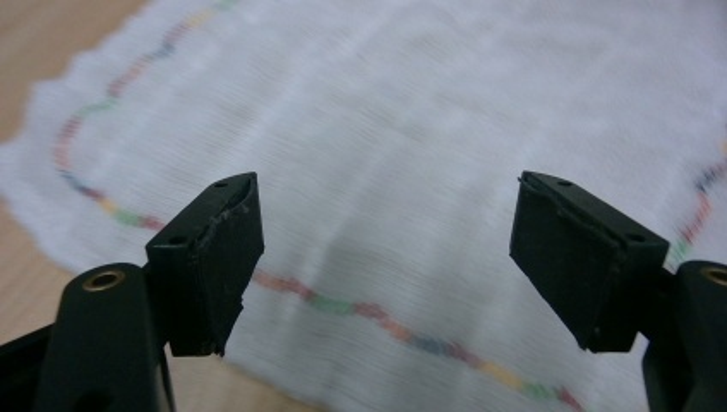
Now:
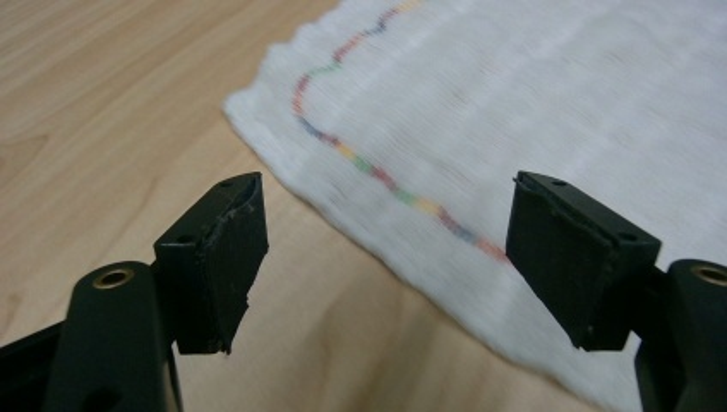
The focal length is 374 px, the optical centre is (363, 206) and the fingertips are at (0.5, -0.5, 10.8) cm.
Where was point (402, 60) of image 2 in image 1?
[181, 87]
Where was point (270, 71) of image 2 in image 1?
[35, 117]
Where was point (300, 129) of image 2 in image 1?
[64, 186]
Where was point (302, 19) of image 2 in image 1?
[77, 47]
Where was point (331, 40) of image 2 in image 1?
[110, 70]
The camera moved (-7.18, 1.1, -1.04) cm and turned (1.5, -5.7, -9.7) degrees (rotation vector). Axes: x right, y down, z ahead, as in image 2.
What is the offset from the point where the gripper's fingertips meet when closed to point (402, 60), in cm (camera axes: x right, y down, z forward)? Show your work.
Match in image 1: (181, 87)
Lens distortion: small
Without the rotation = (181, 87) rotated by (-1.5, 5.7, 9.7) degrees = (247, 78)
Parallax in x = 247 - 402 = -155 px
Pixels from centre = 247 - 363 = -116 px
Depth = (focal length * move right - pixels from centre * move ahead) / parallax = (374 * (-7.18) - (-116) * (-1.04)) / (-155) = (-2685.32 - 120.64) / (-155) = -2805.96 / (-155) = 18.1 cm
Right of the camera = (x - centre x) * depth / focal length = (402 - 363) * 18.1 / 374 = 1.9 cm
Down from the camera = (y - centre y) * depth / focal length = (60 - 206) * 18.1 / 374 = -7.1 cm
Offset = (right, down, depth) - fingertips = (1.9, -7.1, 18.1) - (0.5, -0.5, 10.8) = (1.4, -6.6, 7.3) cm
If I closed now, would that point be between the fingertips? no
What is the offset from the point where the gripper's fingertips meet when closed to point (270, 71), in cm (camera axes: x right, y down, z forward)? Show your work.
Match in image 1: (35, 117)
Lens distortion: small
Without the rotation = (35, 117) rotated by (-1.5, 5.7, 9.7) degrees = (114, 87)
Parallax in x = 114 - 270 = -156 px
Pixels from centre = 114 - 363 = -249 px
Depth = (focal length * move right - pixels from centre * move ahead) / parallax = (374 * (-7.18) - (-249) * (-1.04)) / (-156) = (-2685.32 - 258.96) / (-156) = -2944.28 / (-156) = 18.9 cm
Right of the camera = (x - centre x) * depth / focal length = (270 - 363) * 18.9 / 374 = -4.7 cm
Down from the camera = (y - centre y) * depth / focal length = (71 - 206) * 18.9 / 374 = -6.8 cm
Offset = (right, down, depth) - fingertips = (-4.7, -6.8, 18.9) - (0.5, -0.5, 10.8) = (-5.2, -6.3, 8.1) cm
If I closed now, would that point be between the fingertips? no
